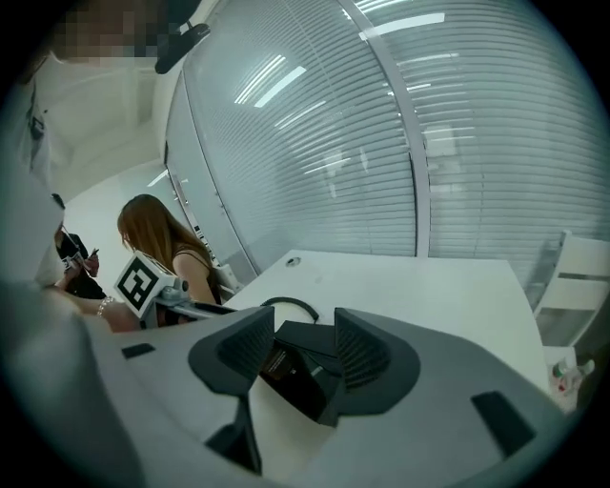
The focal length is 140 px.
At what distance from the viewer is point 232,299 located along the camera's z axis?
472 millimetres

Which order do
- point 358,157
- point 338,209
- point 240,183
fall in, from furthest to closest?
point 240,183 > point 338,209 > point 358,157

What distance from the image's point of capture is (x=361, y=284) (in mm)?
361

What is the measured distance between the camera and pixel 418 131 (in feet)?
0.76

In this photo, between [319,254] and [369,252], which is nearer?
[369,252]

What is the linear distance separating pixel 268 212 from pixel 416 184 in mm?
645

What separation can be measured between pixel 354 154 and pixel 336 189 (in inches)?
4.94

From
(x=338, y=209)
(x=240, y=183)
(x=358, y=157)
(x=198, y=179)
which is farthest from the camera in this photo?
(x=198, y=179)

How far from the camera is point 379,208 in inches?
16.39

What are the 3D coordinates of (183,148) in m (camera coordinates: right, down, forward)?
(-1.229, -0.946, 1.035)

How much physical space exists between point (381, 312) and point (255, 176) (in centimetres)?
74.4

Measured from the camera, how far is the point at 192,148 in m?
0.91

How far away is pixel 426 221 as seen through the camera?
314 millimetres

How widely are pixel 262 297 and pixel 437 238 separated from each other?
57.2 centimetres

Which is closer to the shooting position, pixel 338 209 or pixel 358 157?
pixel 358 157

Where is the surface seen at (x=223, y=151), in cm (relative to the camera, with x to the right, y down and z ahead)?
(-49.2, -54.7, 71.3)

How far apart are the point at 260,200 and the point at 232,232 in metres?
0.52

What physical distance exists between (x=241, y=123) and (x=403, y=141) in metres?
0.69

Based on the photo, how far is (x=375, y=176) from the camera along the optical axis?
0.38m

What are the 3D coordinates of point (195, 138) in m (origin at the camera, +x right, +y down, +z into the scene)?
(-0.850, -0.802, 0.811)

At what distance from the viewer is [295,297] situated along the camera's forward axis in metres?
0.40

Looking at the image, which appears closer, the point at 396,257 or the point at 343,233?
the point at 396,257

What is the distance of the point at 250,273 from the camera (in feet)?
4.05
